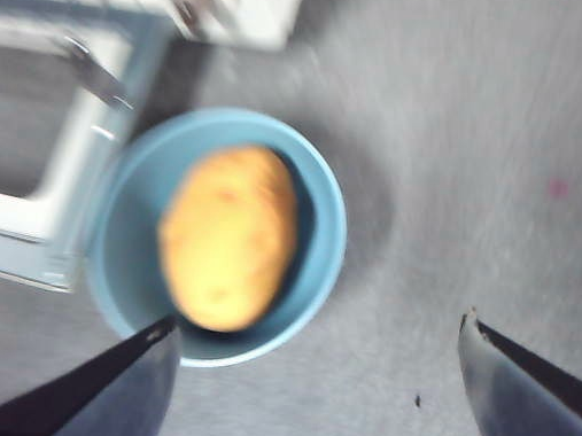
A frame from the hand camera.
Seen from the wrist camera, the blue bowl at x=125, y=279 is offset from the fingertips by 97 millimetres to the left.
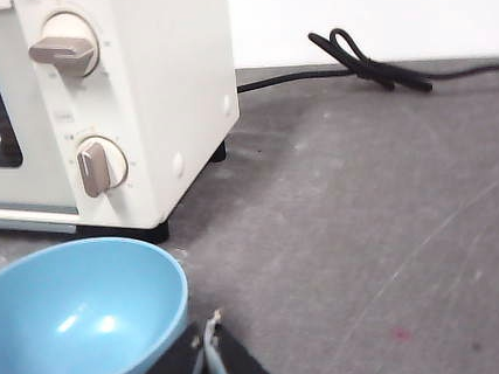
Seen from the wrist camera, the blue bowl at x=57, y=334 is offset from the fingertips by 88 millimetres to the left.
